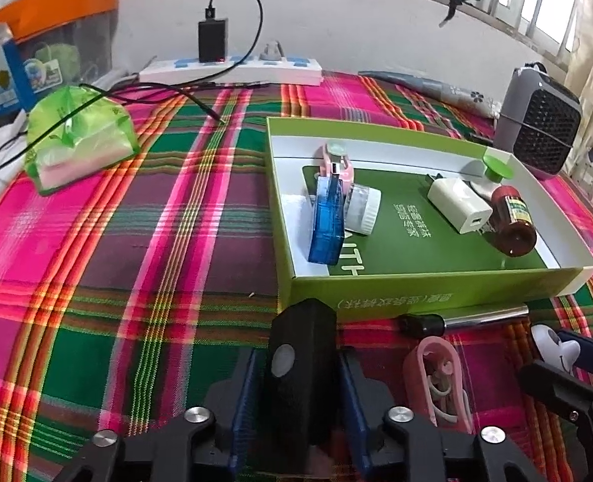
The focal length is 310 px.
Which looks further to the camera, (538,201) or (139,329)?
(538,201)

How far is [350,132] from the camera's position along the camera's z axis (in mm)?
224

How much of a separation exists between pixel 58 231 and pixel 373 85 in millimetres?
464

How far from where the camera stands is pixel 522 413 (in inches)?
4.29

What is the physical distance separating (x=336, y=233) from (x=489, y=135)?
0.390m

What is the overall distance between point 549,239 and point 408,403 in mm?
209

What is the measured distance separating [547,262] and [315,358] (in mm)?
222

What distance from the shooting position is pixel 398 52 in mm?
551

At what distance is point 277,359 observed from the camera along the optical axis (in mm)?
105

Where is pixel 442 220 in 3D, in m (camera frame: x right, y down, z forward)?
(0.103, -0.017, 0.203)

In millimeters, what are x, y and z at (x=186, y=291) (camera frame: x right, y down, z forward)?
(-54, 24, 144)

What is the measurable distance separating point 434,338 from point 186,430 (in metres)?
0.103

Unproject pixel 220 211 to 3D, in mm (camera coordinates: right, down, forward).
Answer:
(-46, -19, 186)

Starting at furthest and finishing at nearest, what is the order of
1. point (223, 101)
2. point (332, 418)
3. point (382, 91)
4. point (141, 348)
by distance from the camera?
1. point (382, 91)
2. point (223, 101)
3. point (141, 348)
4. point (332, 418)

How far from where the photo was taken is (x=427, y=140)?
0.234 meters

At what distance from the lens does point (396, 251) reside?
175mm

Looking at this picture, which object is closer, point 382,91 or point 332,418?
point 332,418

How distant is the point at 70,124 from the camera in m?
0.181

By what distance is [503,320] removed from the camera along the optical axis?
0.131 meters

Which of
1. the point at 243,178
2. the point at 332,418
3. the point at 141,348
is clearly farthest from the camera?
the point at 243,178

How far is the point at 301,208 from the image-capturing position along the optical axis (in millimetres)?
192

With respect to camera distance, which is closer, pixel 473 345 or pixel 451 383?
pixel 451 383

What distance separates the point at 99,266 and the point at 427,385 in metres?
0.173
